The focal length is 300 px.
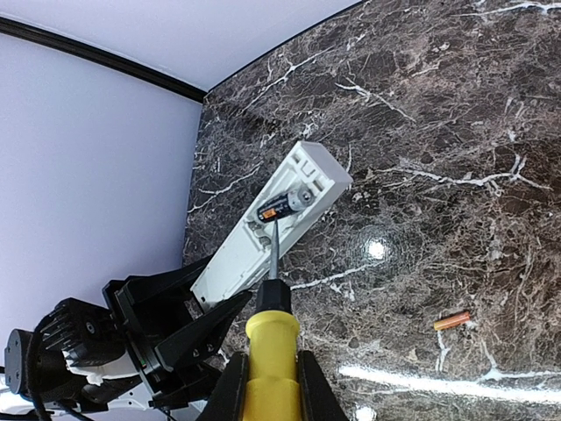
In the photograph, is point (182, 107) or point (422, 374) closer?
point (422, 374)

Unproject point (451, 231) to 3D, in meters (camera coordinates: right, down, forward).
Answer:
(0.207, 0.024, 0.304)

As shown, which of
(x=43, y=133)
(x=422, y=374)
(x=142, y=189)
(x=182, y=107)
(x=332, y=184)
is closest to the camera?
(x=332, y=184)

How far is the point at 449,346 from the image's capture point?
276 mm

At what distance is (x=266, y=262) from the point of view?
0.580 ft

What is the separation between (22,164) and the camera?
20.17 inches

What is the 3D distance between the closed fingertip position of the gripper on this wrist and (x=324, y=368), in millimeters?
350

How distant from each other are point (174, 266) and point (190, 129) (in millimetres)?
397

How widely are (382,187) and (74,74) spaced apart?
2.519 feet

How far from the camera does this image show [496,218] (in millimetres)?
267

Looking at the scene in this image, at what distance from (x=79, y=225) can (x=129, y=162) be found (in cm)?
20.7

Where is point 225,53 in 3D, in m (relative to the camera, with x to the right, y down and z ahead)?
(-0.118, -0.397, 0.683)

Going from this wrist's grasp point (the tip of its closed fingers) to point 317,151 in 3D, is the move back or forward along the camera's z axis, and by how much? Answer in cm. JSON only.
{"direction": "forward", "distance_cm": 5.6}

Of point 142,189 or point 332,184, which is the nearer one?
point 332,184

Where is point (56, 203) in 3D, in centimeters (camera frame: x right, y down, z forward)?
(-49.4, -1.7, 56.6)

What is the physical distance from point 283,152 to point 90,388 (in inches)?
18.21

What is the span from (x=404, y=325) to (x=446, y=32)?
1.336 ft

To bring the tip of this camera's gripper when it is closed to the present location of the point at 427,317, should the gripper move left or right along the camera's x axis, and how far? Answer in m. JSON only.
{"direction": "right", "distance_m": 0.181}

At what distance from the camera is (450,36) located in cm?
32.6

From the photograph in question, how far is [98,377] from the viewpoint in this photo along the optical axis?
5.87 inches

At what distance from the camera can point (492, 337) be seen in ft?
0.80

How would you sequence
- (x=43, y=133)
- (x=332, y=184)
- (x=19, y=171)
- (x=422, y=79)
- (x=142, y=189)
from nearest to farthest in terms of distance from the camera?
(x=332, y=184) < (x=422, y=79) < (x=19, y=171) < (x=43, y=133) < (x=142, y=189)

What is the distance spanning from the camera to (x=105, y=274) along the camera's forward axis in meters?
0.63

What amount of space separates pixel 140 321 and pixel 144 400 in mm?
373

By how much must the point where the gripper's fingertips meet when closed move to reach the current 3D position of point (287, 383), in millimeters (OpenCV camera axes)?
(4, -6, -22)

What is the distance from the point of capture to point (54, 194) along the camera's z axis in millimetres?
565

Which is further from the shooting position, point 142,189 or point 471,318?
point 142,189
